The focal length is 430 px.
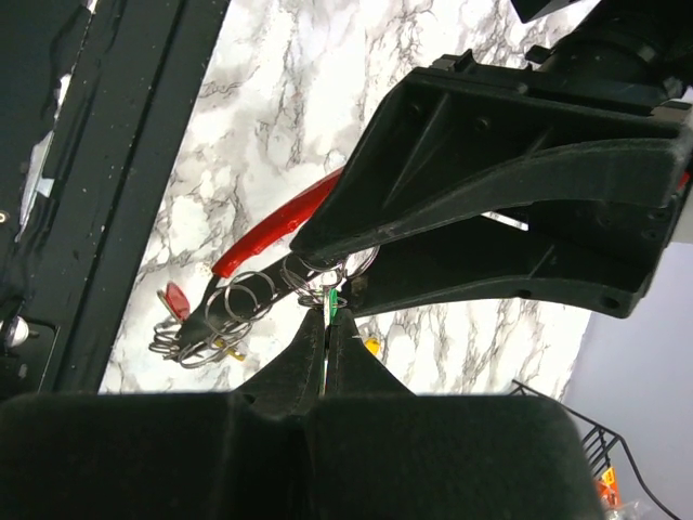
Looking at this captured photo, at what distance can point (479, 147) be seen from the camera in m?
0.15

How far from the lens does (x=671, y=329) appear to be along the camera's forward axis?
0.64 meters

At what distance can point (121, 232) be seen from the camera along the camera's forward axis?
0.40 metres

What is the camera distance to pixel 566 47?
0.17 m

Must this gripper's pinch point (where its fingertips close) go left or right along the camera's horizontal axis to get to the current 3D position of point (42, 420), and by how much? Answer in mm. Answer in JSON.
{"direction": "left", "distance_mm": 18}

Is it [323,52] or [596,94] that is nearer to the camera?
[596,94]

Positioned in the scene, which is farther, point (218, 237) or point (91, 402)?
point (218, 237)

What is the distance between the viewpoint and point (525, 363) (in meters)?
0.68

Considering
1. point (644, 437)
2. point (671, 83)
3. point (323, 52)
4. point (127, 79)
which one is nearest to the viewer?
point (671, 83)

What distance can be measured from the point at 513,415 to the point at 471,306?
600 mm

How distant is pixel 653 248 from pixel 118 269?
414 millimetres

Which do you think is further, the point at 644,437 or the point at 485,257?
the point at 644,437

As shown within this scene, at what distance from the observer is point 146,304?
1.363ft

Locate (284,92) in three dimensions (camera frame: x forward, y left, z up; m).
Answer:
(0.447, 0.069, 0.179)

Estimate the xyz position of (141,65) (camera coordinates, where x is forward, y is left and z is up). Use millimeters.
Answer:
(386, 191, 180)

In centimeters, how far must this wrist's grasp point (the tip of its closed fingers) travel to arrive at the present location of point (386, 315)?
40.2

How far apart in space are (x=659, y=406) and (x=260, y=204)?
2.106ft

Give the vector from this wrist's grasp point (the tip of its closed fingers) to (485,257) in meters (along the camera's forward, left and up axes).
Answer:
(0.030, -0.063, 0.022)

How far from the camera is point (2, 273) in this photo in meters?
0.36

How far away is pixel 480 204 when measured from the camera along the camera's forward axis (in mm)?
140

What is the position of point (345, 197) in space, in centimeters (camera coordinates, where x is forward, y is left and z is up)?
(16.3, 0.1, 2.5)

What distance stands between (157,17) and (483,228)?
37.3 cm

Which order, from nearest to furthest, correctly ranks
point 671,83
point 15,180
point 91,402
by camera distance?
point 91,402 → point 671,83 → point 15,180

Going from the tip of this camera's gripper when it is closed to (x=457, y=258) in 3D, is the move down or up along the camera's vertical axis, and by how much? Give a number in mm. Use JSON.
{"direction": "up", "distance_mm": 21}

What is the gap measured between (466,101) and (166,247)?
349 millimetres

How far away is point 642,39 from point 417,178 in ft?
0.35

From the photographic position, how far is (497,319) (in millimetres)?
636
